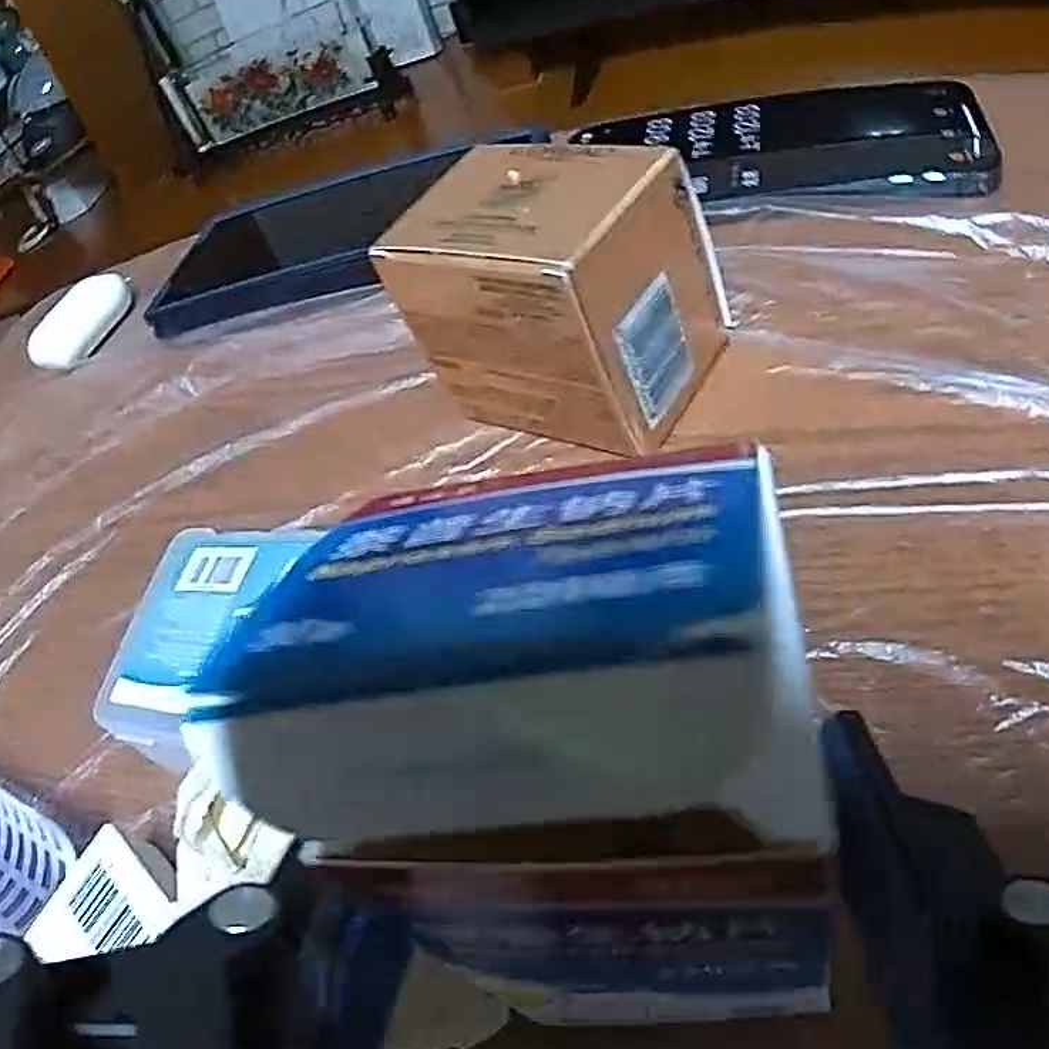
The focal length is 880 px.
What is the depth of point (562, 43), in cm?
112.2
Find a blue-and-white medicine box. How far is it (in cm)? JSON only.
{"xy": [537, 652], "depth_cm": 7.0}
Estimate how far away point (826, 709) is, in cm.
14.7
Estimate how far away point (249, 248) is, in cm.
29.2
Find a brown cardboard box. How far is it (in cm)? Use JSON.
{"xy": [561, 291], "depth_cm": 15.7}
